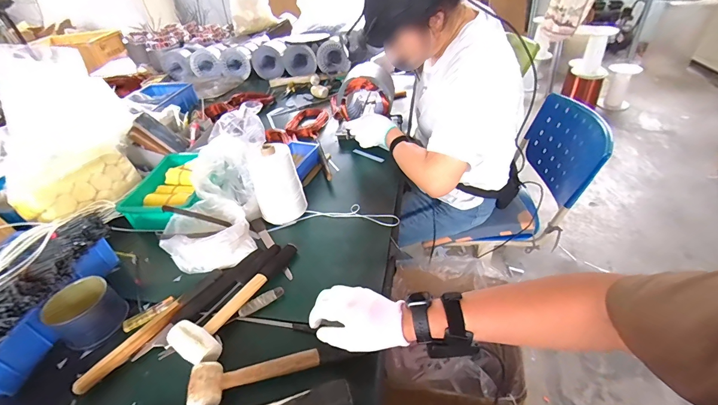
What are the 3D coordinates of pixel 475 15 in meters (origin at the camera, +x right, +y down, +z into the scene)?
(0.287, -0.459, 0.840)

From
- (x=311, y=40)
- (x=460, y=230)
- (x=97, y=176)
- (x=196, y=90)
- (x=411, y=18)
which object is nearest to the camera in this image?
(x=411, y=18)

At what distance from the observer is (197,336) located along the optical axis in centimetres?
52.9

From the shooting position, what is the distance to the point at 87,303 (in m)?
0.627

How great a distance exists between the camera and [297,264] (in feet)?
2.226

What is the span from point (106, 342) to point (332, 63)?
141.6cm

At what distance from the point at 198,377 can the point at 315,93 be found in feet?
3.767

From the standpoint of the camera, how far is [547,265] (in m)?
1.602

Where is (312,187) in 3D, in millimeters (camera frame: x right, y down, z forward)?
(-122, -38, 888)

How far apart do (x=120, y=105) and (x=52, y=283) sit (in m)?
0.593

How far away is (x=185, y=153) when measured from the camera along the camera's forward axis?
982mm

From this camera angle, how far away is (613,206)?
1976 millimetres

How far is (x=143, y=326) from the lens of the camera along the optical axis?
0.575m

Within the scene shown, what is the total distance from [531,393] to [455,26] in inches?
46.21

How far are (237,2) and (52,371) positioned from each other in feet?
6.636

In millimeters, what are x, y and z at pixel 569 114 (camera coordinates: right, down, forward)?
(738, -310, 1200)

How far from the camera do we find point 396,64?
3.122 feet

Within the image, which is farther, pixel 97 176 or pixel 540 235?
pixel 540 235

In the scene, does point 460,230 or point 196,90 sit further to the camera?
point 196,90

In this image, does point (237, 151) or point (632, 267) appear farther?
point (632, 267)

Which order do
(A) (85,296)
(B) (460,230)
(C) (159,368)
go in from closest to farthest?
(C) (159,368) → (A) (85,296) → (B) (460,230)

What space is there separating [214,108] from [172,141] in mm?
273

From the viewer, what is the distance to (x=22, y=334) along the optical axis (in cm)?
54.3
